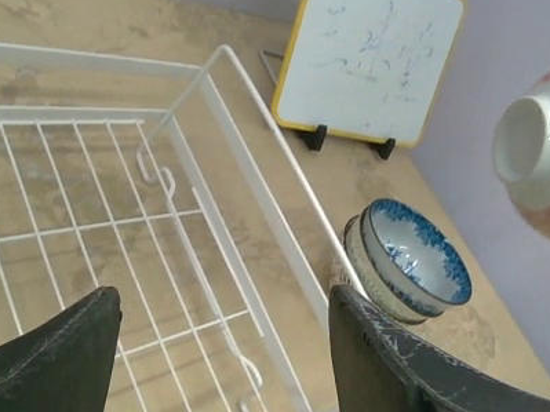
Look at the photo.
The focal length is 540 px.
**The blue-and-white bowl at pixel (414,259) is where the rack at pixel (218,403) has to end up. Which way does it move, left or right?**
right

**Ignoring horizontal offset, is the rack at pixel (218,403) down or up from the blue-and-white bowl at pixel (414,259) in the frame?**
down

